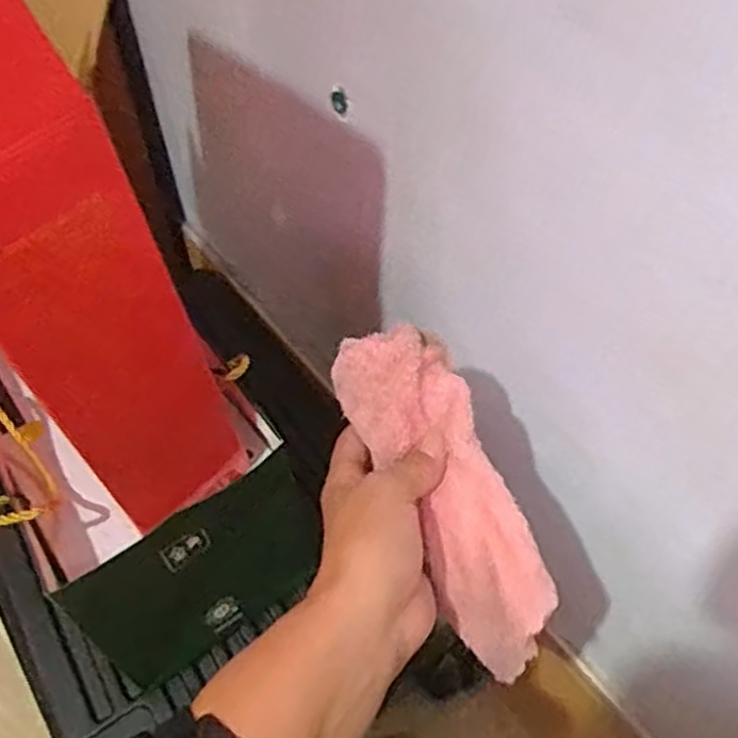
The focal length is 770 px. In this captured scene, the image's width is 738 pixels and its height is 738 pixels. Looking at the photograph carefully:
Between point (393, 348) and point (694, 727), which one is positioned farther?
point (694, 727)

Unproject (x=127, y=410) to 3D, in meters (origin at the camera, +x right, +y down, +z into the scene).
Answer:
(-0.136, 0.023, 0.430)

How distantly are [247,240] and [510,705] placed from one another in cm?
52.8

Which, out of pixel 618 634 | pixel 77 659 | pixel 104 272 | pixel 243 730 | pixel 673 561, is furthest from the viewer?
pixel 77 659

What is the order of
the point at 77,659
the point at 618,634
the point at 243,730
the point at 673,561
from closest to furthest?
1. the point at 243,730
2. the point at 673,561
3. the point at 618,634
4. the point at 77,659

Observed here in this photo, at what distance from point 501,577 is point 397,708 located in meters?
0.466

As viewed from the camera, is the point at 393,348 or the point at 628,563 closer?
the point at 393,348

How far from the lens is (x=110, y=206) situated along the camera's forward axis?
0.337 metres

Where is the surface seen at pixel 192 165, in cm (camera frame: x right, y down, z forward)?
(-20.3, -23.3, 87.5)

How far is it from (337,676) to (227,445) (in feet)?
0.747

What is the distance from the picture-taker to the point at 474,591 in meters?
0.394

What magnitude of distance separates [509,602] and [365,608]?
0.076 m

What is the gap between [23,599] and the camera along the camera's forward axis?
25.98 inches

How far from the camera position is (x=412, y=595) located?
13.97 inches

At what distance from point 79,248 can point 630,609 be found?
412 millimetres

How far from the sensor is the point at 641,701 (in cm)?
57.0

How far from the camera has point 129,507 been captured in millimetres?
487

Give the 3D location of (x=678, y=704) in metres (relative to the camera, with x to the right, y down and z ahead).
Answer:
(0.211, 0.228, 0.538)

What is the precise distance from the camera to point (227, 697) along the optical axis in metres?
0.317

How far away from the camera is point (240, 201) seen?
788 millimetres

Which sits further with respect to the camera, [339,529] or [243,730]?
[339,529]

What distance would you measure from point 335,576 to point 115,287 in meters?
0.172

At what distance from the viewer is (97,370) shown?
1.295 feet
